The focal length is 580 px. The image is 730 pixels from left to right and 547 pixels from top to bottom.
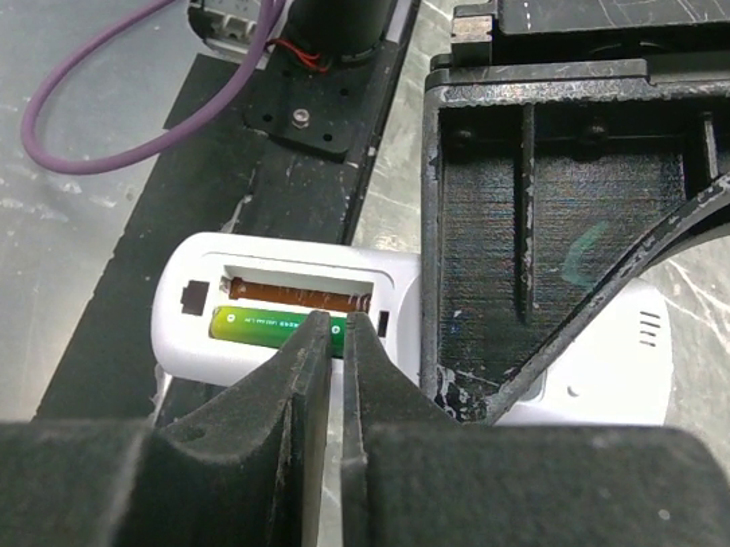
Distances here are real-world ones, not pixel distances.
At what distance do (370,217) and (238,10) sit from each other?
0.573ft

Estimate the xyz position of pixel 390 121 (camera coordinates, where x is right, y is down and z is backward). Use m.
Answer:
(0.017, -0.104, -0.397)

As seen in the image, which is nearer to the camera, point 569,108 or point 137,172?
point 569,108

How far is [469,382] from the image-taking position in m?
0.136

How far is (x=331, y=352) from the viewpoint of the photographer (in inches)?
5.65

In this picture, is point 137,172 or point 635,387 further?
point 137,172

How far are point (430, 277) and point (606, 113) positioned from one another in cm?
5.4

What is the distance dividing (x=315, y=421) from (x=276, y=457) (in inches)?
1.56

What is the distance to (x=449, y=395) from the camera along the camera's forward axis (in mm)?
136

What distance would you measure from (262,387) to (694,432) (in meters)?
0.342

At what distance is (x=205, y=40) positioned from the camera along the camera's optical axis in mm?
386

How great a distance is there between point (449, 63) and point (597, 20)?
34mm

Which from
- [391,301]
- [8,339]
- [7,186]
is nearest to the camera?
[391,301]

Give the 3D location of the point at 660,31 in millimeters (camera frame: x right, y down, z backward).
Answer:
(65, -53, -126)

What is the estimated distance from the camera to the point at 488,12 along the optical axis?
128mm

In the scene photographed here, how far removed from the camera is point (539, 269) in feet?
0.448

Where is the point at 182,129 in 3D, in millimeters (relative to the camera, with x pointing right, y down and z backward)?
(-89, -70, -281)

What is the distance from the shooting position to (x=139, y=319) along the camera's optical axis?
308 millimetres

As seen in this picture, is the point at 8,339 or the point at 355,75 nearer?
the point at 8,339

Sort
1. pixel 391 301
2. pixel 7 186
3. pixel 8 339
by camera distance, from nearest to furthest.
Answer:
pixel 391 301
pixel 8 339
pixel 7 186

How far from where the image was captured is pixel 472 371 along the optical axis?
0.445 ft

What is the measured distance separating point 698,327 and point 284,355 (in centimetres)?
35.7

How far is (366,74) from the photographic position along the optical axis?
0.399 meters
